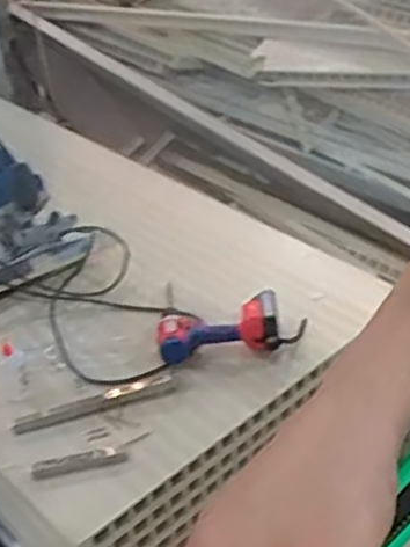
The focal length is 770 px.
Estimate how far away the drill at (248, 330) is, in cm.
147.6
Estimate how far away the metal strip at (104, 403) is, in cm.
137.2
